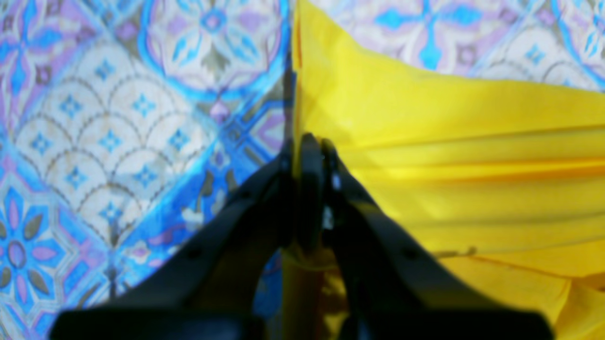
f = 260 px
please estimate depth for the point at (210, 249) Approx. 64 mm.
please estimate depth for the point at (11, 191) Approx. 153 mm.
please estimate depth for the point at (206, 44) Approx. 156 mm.
